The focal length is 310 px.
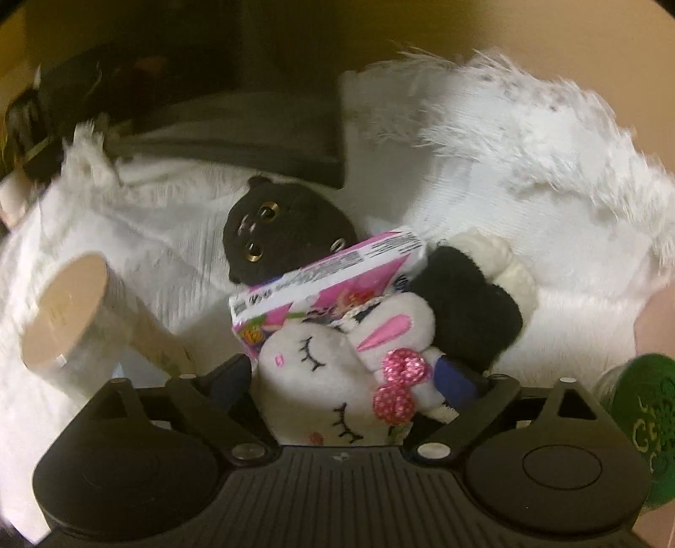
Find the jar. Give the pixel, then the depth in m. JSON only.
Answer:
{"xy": [80, 299], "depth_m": 0.096}

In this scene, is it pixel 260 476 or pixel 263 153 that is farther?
pixel 263 153

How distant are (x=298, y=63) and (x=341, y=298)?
11.5cm

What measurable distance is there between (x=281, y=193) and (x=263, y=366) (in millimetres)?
90

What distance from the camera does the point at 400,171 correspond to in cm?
20.0

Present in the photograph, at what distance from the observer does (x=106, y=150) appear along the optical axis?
0.963ft

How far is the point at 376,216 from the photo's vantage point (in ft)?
0.702

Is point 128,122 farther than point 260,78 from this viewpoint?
Yes

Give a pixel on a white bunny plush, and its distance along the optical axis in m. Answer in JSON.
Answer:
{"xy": [338, 380], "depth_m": 0.105}

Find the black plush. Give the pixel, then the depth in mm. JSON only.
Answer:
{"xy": [279, 236], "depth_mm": 147}

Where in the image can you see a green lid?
(650,426)

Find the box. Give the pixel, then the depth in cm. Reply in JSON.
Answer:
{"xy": [325, 278], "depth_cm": 14.5}

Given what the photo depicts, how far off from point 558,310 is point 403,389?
0.142 meters

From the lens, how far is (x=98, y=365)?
103 mm

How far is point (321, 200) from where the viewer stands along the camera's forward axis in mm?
159

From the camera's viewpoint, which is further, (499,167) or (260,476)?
(499,167)

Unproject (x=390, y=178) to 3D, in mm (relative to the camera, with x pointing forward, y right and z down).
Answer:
(204, 32, -75)

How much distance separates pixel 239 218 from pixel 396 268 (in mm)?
84

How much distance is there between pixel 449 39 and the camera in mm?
160

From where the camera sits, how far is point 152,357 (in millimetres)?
135

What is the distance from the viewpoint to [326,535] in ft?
0.123

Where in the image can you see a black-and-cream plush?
[473, 304]

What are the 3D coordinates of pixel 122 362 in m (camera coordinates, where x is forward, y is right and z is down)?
(0.114, -0.100, 0.034)
